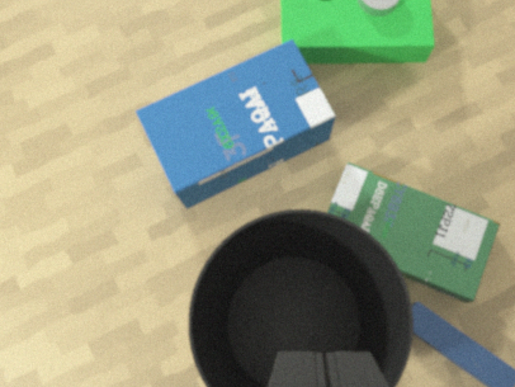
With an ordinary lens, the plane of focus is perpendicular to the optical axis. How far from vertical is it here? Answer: 77°
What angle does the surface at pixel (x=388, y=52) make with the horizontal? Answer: 89°
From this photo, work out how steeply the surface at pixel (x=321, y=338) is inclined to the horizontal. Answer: 0°
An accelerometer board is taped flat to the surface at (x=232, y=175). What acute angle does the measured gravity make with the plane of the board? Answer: 0°
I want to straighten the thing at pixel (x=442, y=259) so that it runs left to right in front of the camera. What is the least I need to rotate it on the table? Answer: 23°
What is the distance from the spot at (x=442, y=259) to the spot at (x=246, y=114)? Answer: 12.8 centimetres
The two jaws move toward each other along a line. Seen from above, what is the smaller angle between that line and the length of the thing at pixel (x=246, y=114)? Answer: 27°
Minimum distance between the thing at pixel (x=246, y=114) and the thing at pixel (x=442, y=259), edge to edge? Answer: 1.9 centimetres
